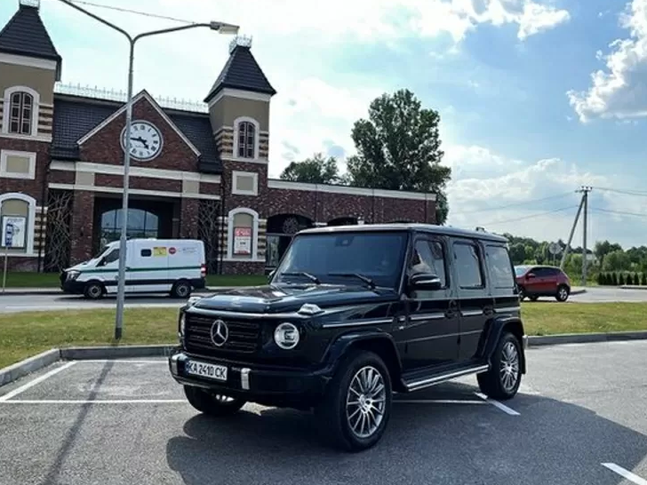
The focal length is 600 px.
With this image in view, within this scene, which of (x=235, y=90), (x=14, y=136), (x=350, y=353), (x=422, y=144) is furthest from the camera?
(x=422, y=144)

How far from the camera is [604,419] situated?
6.52m

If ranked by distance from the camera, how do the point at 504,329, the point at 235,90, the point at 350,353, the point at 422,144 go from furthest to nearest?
the point at 422,144, the point at 235,90, the point at 504,329, the point at 350,353

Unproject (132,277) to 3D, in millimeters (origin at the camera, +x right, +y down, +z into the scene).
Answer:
(-7056, 1298, 22128)

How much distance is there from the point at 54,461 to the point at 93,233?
109 feet

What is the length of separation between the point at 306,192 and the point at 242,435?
34.4m

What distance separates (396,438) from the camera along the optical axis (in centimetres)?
558

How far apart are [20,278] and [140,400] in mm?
23793

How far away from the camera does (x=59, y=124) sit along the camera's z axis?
33.9m

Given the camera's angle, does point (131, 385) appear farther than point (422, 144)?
No

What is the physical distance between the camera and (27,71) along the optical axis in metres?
32.2

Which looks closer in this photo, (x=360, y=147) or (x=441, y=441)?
(x=441, y=441)

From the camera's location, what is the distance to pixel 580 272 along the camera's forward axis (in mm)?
59408

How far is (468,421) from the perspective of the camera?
6.28 meters

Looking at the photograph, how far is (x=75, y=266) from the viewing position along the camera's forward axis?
21.7 m

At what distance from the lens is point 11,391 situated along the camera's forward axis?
7.11 meters

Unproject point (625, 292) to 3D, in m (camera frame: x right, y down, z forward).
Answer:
(18.31, 3.04, 36.74)

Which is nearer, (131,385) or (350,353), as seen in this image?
(350,353)

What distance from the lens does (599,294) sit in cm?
3379

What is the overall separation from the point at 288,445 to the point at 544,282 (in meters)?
22.8

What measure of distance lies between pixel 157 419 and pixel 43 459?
4.53 feet

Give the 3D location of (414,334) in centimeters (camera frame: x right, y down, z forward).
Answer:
(89, 90, 591)

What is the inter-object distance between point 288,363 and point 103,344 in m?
6.33
